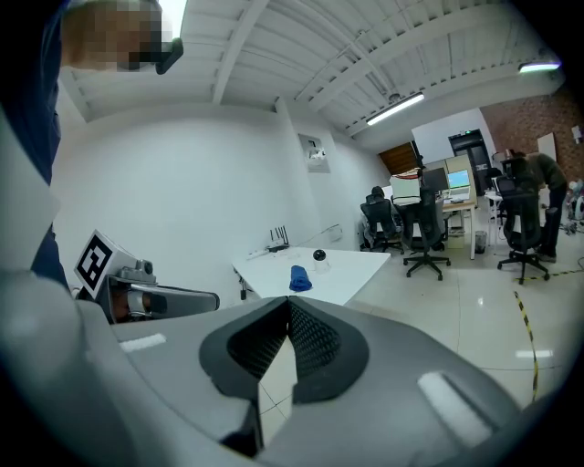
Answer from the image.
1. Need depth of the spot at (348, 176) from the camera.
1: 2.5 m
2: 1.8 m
1: 2.5 m
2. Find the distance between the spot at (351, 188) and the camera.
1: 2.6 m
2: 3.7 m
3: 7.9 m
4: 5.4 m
1: 2.6 m
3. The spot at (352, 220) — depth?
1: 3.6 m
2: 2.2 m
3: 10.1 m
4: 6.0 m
2: 2.2 m
